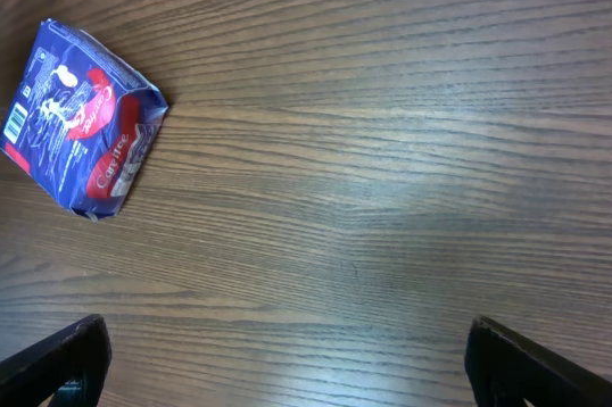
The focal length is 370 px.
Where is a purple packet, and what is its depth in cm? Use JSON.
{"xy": [88, 109], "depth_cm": 28.7}
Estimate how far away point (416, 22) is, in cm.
26.1
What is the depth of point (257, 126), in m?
0.305
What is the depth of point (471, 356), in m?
0.092
